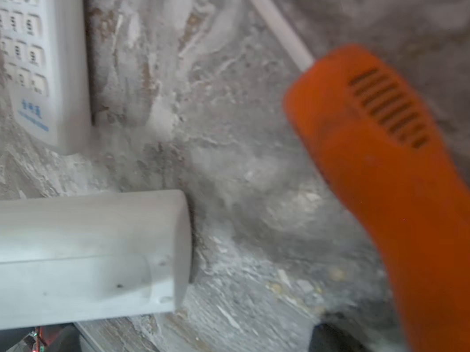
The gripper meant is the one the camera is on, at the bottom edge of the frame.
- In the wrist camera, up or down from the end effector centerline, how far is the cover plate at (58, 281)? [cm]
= 1.3 up
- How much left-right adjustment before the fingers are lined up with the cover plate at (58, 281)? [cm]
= 4.3 to the left
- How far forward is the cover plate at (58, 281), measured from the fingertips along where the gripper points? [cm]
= 1.2
